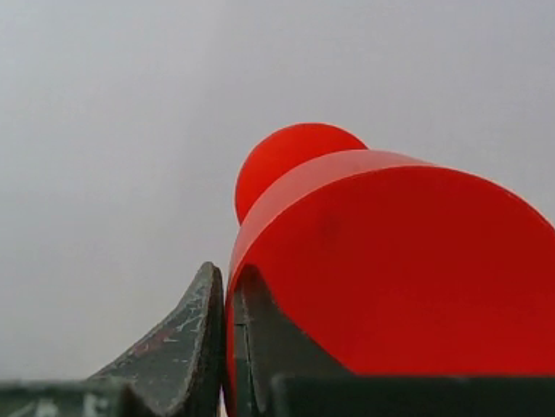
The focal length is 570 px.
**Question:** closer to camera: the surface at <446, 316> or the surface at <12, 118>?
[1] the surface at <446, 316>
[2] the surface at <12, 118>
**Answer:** [1] the surface at <446, 316>

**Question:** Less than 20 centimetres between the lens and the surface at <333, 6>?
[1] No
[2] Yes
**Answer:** [1] No

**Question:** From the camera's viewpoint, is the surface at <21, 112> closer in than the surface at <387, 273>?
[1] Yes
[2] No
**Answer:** [2] No

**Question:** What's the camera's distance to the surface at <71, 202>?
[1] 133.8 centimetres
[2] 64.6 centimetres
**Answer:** [2] 64.6 centimetres

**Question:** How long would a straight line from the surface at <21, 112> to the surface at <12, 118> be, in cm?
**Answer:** 1.4 centimetres

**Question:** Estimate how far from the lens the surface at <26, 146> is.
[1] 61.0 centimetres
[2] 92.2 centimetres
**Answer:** [1] 61.0 centimetres

